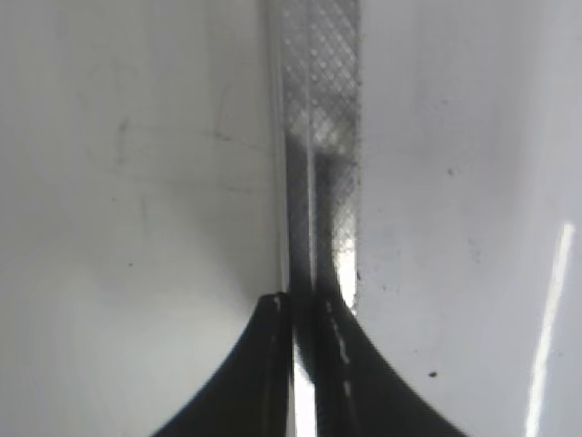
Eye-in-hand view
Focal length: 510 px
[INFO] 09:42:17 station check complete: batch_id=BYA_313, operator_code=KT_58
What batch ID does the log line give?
The batch ID is BYA_313.
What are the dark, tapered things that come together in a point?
The gripper's fingers
Pixel (41, 74) vs pixel (473, 327): is the first one nearer the camera? Yes or no?
yes
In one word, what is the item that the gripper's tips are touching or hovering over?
Strip
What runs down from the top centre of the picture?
A grey textured strip
In this picture, how far from the camera is the grey frame strip seen at (320, 122)? Answer in m.
It's 0.112m away.
